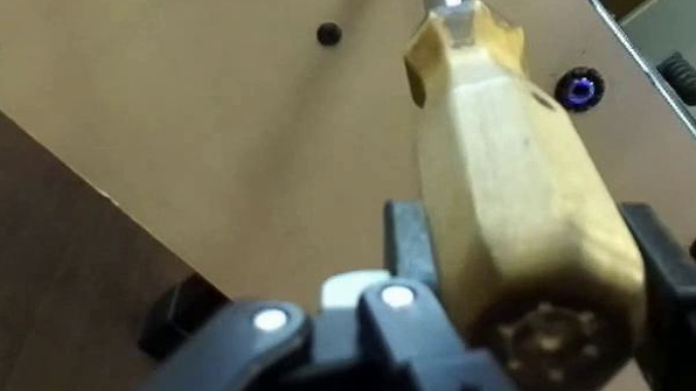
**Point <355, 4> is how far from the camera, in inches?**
Around 18.4 in

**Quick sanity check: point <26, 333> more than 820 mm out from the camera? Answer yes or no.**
Yes

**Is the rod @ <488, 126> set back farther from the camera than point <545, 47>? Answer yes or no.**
No

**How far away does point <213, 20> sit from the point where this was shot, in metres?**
Around 0.473 m

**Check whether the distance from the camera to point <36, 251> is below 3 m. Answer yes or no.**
Yes

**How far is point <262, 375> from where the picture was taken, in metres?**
Around 0.110 m

